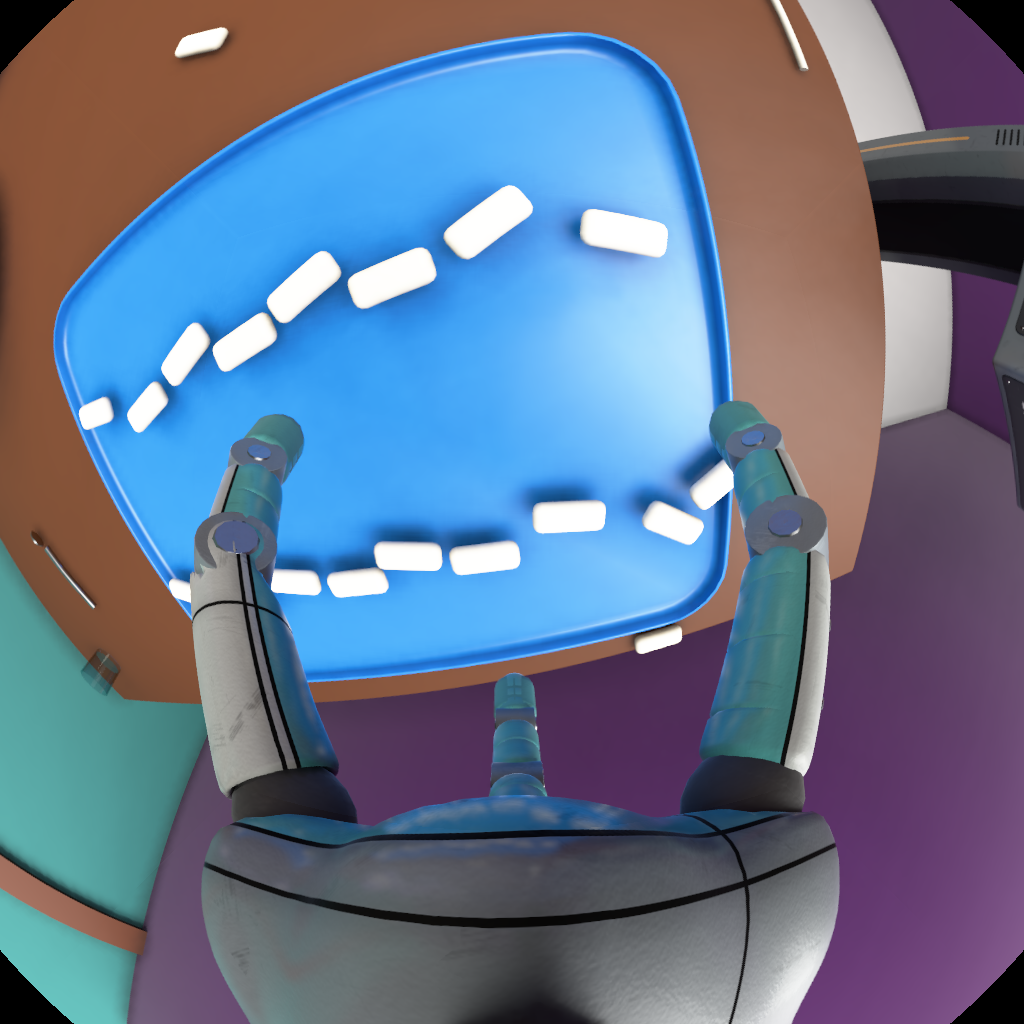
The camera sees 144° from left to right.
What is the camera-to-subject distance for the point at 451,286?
0.231 metres

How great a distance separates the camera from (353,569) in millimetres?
344

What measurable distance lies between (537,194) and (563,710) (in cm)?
72.9

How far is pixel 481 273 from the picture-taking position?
22.8cm

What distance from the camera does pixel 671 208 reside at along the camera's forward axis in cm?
20.3

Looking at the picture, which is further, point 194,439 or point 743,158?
point 194,439

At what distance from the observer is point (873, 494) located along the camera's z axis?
81.9 cm

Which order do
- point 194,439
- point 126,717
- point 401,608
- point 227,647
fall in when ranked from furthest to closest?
point 126,717, point 401,608, point 194,439, point 227,647

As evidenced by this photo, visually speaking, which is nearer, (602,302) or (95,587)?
(602,302)

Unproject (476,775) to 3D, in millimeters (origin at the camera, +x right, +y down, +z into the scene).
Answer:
(-61, 452, 594)

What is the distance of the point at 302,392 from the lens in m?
0.261

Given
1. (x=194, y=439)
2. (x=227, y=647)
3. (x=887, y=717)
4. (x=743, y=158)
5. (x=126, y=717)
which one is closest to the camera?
(x=227, y=647)

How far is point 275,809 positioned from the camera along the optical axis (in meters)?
0.036

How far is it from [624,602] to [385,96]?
1.510 ft

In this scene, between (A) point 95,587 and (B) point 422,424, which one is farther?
(A) point 95,587

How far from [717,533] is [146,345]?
0.532 meters

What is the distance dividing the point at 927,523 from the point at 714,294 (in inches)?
41.07

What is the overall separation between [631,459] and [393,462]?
179 mm

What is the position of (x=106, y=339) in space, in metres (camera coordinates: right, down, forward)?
(-0.370, -0.157, 0.213)

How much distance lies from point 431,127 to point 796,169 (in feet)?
0.896

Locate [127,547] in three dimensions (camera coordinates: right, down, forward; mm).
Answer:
(-470, 43, 337)

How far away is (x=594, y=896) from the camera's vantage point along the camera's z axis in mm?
18

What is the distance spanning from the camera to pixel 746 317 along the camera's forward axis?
0.247 metres
